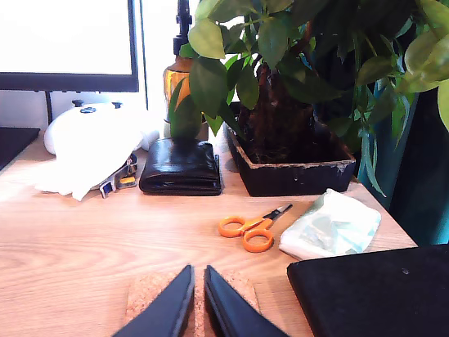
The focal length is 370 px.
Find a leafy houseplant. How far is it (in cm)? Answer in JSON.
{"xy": [321, 45], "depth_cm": 36.6}
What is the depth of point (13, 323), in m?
0.276
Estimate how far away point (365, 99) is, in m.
0.403
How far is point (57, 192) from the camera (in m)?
0.435
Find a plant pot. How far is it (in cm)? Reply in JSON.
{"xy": [264, 179], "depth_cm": 41.4}
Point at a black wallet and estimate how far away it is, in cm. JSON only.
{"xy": [181, 167], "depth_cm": 43.7}
